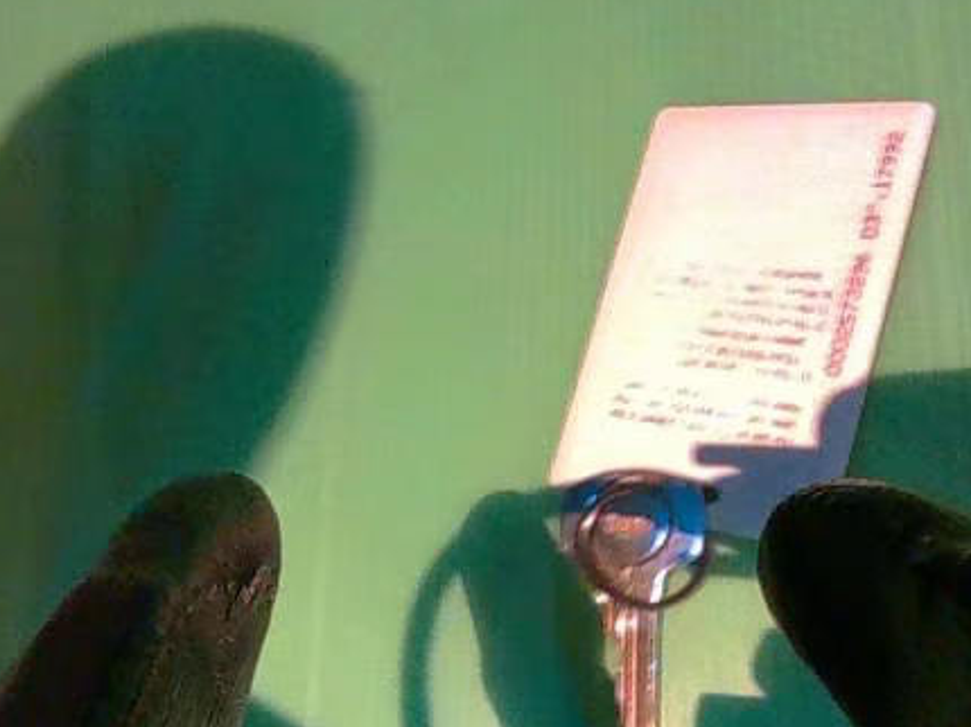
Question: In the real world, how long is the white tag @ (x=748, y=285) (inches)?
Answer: ~3 inches

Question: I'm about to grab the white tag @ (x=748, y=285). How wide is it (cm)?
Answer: ~5 centimeters

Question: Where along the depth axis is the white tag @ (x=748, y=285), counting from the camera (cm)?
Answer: ~17 centimeters

